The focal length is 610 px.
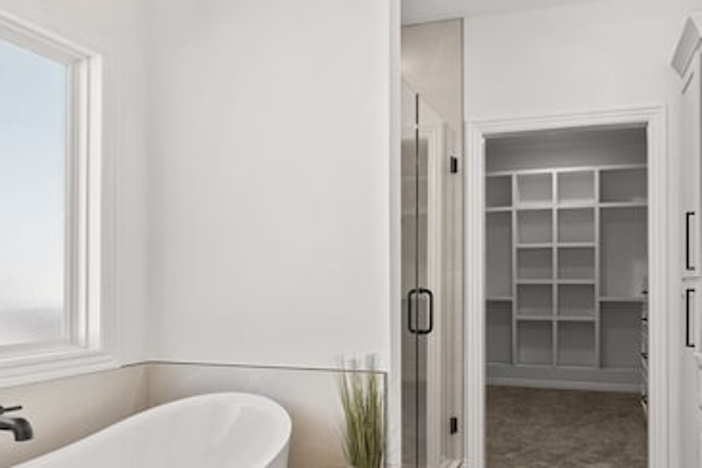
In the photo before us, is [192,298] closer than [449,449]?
Yes

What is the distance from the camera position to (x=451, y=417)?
3.45 m

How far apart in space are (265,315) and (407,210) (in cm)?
78

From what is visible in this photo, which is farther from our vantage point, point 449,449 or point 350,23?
point 449,449

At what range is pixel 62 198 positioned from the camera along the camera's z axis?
8.84ft

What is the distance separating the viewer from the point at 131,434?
7.63 ft

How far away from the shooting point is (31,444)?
2.34 meters

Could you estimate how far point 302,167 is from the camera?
2.58 metres

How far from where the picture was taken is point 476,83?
3.68 meters

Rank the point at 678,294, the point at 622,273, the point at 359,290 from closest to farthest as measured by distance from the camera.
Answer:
the point at 359,290, the point at 678,294, the point at 622,273

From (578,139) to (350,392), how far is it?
479 centimetres

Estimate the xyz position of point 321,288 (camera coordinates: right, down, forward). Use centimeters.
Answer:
(-11, 23, 251)

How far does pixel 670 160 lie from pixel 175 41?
8.46 feet

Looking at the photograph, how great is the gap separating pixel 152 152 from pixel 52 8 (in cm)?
66

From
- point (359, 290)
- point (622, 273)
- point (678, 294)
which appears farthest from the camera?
point (622, 273)

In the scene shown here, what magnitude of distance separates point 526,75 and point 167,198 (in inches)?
83.9

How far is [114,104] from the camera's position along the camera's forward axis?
2.79 m

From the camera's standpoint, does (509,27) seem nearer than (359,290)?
No

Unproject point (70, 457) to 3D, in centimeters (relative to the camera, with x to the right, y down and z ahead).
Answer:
(-94, 76, 212)

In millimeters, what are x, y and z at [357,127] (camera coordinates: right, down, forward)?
(37, -423, 2481)

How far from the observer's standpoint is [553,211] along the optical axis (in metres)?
6.15

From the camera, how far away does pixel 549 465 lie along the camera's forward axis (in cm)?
364

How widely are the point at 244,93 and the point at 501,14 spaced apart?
70.6 inches
